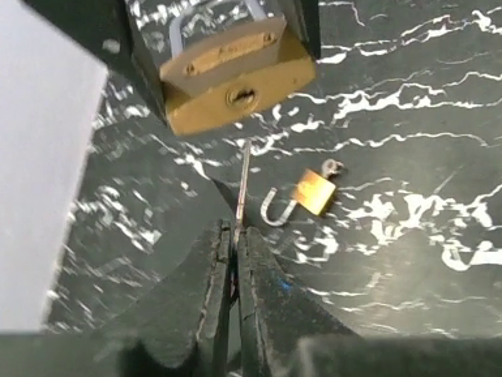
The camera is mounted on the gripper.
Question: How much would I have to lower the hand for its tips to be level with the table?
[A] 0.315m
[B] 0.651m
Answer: [A] 0.315m

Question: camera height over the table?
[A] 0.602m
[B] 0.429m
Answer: [B] 0.429m

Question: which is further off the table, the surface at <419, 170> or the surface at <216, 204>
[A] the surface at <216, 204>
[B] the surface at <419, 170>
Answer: [A] the surface at <216, 204>

